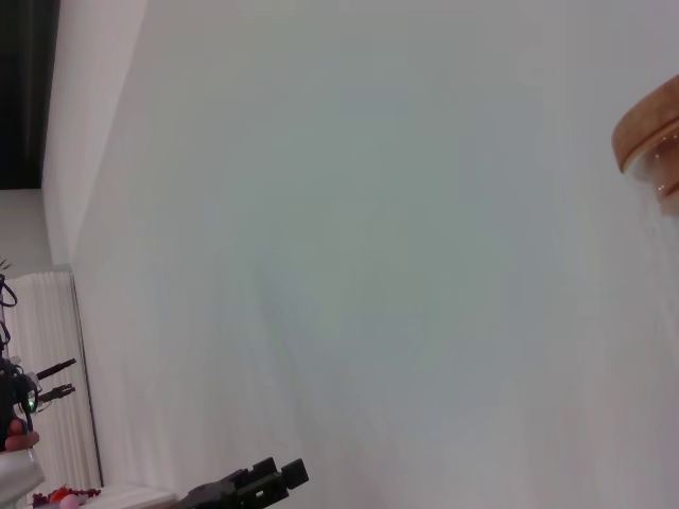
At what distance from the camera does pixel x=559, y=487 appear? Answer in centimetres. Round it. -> Roughly 57 cm from the viewpoint.
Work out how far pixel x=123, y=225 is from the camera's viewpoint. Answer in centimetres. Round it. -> Close to 225 cm.
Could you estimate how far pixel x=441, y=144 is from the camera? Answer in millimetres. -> Estimated at 676 mm.
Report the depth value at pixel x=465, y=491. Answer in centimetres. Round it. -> 69 cm.
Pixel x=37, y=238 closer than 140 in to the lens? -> No.
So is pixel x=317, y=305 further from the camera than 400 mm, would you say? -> Yes.
